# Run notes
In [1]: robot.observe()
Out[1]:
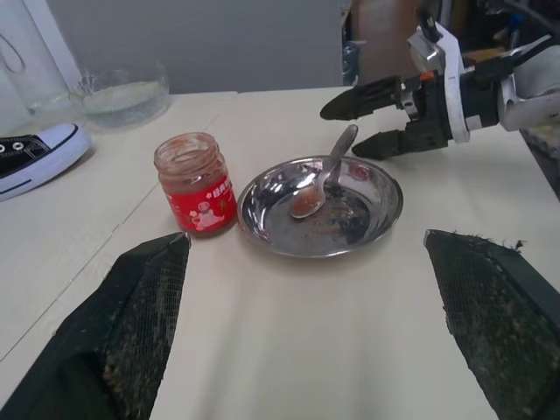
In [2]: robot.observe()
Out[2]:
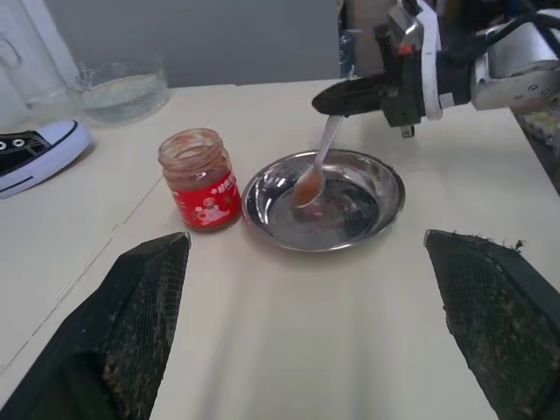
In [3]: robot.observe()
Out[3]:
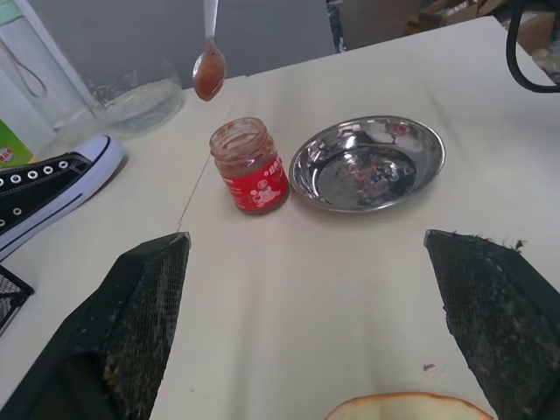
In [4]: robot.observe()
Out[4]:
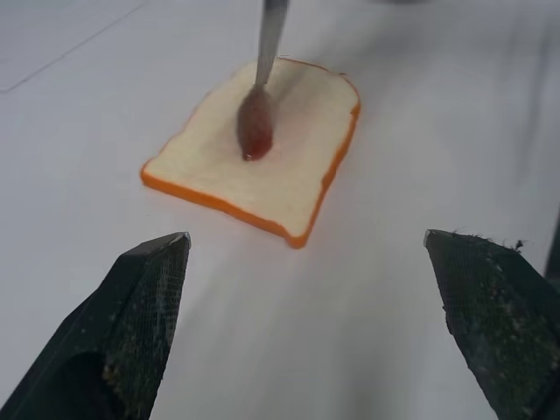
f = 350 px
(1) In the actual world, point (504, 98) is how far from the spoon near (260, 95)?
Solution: 176 millimeters
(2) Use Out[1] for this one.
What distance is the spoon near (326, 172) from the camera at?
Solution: 334 millimeters
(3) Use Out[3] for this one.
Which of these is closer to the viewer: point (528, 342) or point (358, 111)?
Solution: point (528, 342)
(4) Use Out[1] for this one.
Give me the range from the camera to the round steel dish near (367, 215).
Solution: 293 millimeters
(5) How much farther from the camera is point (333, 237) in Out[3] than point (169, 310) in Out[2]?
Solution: 213 millimeters
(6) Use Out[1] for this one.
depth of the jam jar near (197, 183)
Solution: 276 millimeters
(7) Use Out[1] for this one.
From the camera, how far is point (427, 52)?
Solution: 303 millimeters
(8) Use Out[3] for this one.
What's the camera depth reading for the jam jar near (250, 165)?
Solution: 299 millimeters
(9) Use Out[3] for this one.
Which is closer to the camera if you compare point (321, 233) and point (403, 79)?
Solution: point (321, 233)
